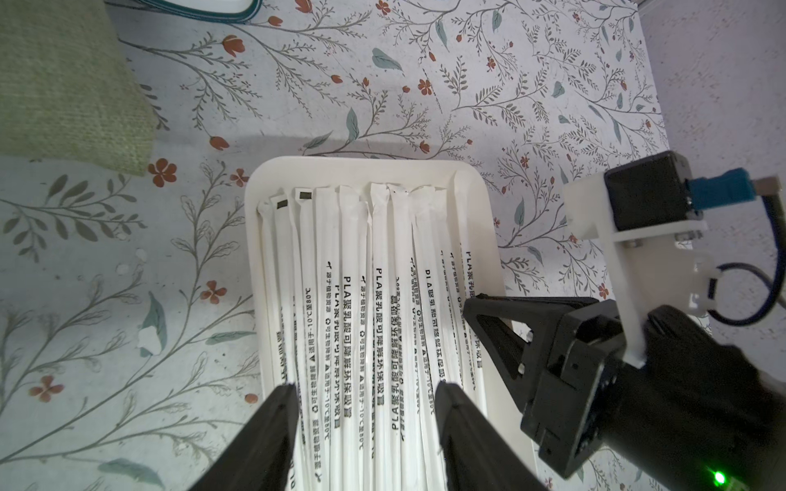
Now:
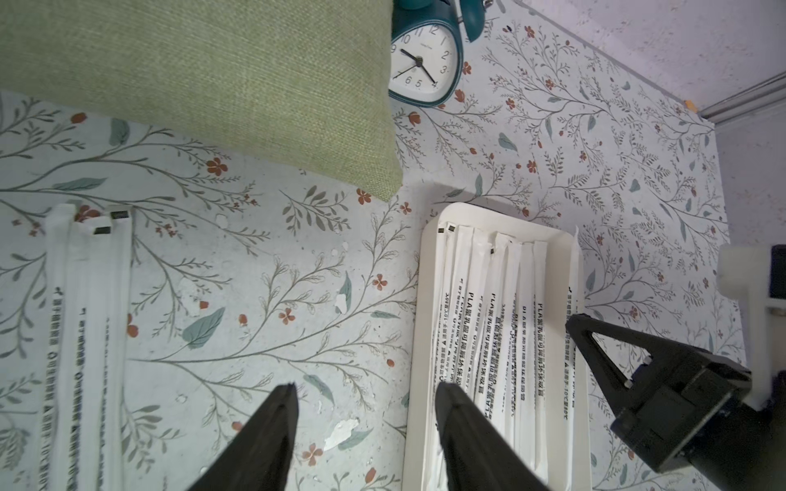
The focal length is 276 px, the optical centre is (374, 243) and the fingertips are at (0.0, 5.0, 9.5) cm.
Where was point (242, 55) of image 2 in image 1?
out of view
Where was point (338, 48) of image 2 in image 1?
out of view
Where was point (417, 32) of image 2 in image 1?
out of view
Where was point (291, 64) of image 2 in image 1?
out of view
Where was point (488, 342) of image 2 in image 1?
[381, 335]
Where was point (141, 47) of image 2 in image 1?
out of view
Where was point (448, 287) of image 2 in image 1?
[311, 278]
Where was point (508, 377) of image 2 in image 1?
[419, 367]
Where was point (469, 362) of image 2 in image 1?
[359, 369]
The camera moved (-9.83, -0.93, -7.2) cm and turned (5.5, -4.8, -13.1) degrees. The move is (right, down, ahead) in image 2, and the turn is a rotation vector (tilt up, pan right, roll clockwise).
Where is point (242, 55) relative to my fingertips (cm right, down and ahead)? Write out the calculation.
Same point in image 1: out of view, so can't triangulate
Estimated depth: about 13.7 cm
Right of the camera: about -6.6 cm
Down from the camera: about -8.8 cm
Offset = (right, down, depth) - fingertips = (-6.6, -8.8, 13.7) - (0.0, 5.0, 9.5) = (-6.6, -13.8, 4.2) cm
If I closed now, would that point be between the fingertips? no
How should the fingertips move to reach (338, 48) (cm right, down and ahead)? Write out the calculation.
Same point in image 1: out of view, so can't triangulate
Estimated depth: about 15.3 cm
Right of the camera: about -2.0 cm
Down from the camera: about -10.2 cm
Offset = (right, down, depth) - fingertips = (-2.0, -10.2, 15.3) - (0.0, 5.0, 9.5) = (-2.0, -15.2, 5.8) cm
If I closed now, would that point be between the fingertips? no
